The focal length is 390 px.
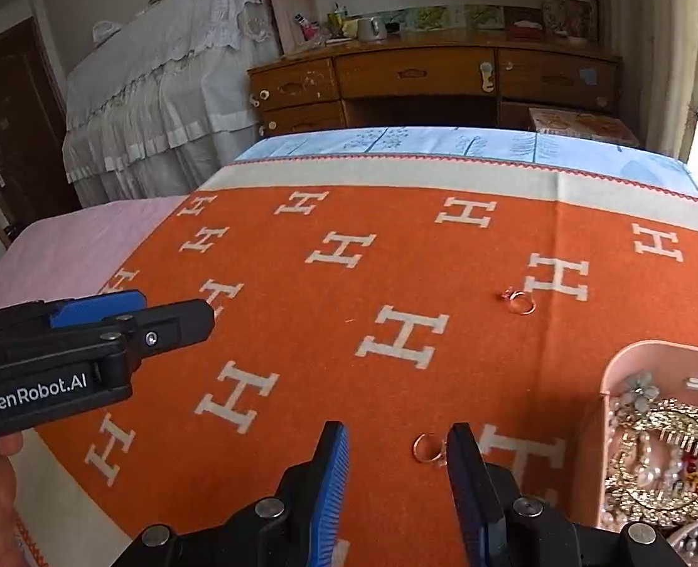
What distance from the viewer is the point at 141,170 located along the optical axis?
156.5 cm

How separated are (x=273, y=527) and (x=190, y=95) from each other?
154.4 centimetres

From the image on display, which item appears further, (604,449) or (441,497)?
(441,497)

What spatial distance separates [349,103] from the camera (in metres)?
1.188

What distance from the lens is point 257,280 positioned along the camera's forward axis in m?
0.320

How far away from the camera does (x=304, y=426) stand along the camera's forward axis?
205mm

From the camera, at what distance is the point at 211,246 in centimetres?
38.7

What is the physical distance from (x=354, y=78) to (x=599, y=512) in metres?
1.249

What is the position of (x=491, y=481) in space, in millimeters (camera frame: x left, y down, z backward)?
(-33, 47, -78)

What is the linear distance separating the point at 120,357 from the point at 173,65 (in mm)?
1630

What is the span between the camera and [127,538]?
0.555ft

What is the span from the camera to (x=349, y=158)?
0.471 metres

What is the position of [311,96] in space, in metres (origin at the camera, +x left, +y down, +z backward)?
(0.140, -0.640, -1.199)

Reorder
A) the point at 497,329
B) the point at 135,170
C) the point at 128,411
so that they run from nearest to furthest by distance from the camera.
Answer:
the point at 497,329
the point at 128,411
the point at 135,170

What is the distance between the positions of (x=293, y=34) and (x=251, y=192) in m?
1.291

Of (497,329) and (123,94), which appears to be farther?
(123,94)

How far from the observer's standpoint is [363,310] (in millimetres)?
262

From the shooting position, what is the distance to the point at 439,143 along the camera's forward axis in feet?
1.516

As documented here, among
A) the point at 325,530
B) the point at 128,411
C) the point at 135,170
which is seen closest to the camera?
the point at 325,530

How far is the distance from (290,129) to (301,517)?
4.611 feet

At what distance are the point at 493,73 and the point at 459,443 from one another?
1101 mm

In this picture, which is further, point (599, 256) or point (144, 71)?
point (144, 71)

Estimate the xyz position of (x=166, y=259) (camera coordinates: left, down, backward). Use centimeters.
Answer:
(20.5, -3.3, -39.8)
